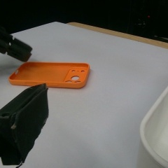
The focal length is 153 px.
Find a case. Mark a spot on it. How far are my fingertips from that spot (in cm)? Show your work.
Where the fingertips would meet: at (108, 92), depth ≈ 11.2 cm
Case: at (49, 74), depth ≈ 31.6 cm
Ahead = object depth - fingertip depth = 31.6 - 11.2 = 20.4 cm
Right of the fingertips ≈ -10.6 cm
Down from the fingertips ≈ -2.5 cm
Total distance = √(ahead² + right² + down²) = √(20.4² + (-10.6)² + (-2.5)²) = 23.1 cm
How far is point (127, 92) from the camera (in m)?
0.268
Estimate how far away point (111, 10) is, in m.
1.512
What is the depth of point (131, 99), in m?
0.252
